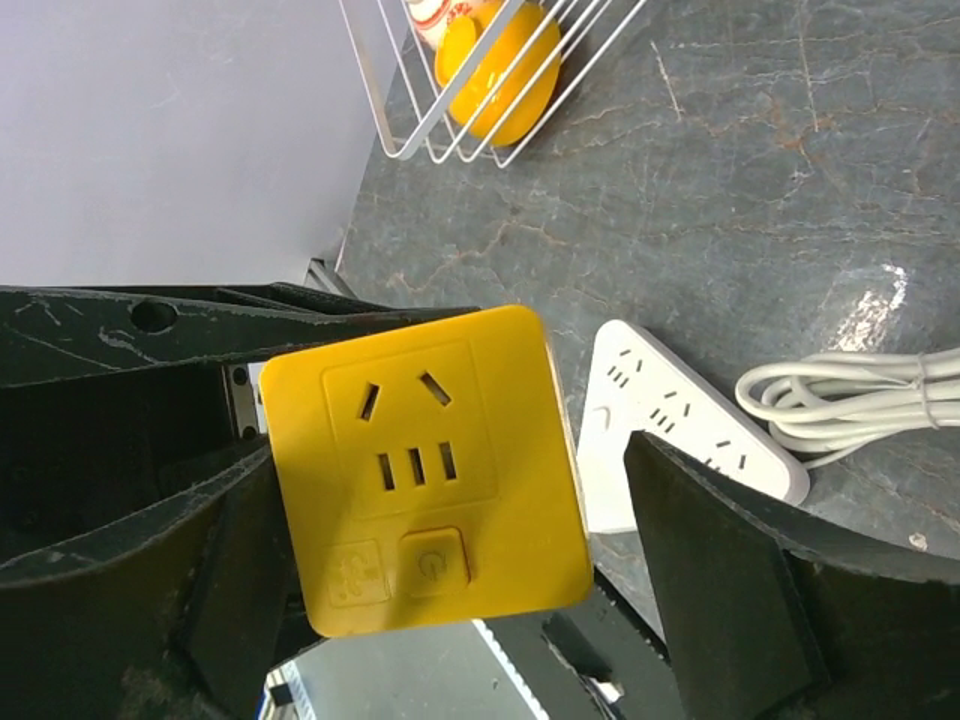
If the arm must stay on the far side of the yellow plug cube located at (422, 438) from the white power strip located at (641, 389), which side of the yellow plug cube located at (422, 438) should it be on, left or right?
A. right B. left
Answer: B
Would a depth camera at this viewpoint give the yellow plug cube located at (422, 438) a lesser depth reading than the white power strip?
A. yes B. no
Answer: A
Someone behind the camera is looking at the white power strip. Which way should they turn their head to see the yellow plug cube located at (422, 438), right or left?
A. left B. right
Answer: A
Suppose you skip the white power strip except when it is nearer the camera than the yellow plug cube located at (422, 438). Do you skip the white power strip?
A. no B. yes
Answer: B
